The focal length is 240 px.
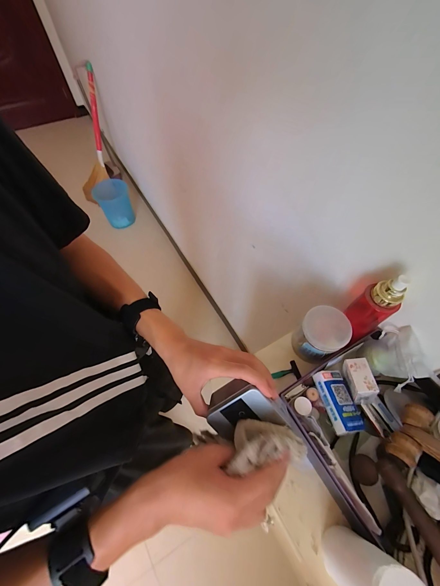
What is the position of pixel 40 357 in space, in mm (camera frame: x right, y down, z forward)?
(-168, 61, 229)

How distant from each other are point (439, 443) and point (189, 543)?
4.296 feet

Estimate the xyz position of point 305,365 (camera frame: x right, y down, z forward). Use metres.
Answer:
(0.179, 0.151, 0.510)

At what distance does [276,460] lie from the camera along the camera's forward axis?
0.864 feet

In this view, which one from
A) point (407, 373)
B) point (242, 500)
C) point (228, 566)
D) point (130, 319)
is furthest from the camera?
point (228, 566)

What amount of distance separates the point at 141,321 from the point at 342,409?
36.4cm

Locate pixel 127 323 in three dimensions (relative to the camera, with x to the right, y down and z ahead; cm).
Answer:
(-13.6, 4.5, 36.1)

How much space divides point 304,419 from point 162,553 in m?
1.237

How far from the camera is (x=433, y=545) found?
33.2cm

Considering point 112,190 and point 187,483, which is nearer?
point 187,483

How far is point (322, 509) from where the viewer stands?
1.284 feet

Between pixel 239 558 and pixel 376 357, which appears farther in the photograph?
pixel 239 558

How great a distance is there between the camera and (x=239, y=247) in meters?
1.201

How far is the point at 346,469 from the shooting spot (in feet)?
1.370

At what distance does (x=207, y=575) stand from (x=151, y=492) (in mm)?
1289

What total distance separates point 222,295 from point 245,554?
1.290 metres

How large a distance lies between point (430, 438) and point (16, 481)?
509 millimetres

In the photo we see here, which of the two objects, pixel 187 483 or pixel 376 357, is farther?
pixel 376 357

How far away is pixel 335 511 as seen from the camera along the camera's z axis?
391 millimetres

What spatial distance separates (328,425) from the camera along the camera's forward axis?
442mm

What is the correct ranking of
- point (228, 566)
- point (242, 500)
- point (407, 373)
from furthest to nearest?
point (228, 566) → point (407, 373) → point (242, 500)

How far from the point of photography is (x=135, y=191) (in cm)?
235.6

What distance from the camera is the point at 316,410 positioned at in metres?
0.455
